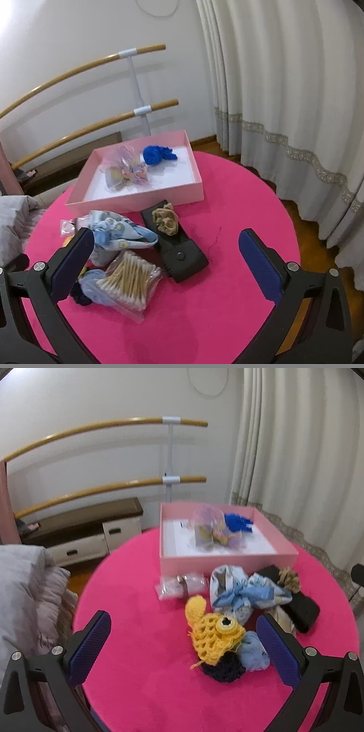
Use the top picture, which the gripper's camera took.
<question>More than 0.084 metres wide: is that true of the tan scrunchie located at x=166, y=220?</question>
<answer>nope</answer>
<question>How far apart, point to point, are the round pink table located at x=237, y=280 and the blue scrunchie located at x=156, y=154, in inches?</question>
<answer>12.6 inches</answer>
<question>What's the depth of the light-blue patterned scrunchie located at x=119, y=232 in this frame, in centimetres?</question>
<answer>23.4 centimetres</answer>
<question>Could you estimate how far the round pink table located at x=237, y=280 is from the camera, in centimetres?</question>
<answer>19.1 centimetres</answer>
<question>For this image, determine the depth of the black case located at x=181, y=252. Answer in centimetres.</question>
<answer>22.0 centimetres</answer>
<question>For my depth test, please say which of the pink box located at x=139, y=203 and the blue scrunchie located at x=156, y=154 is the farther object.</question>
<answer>the blue scrunchie</answer>
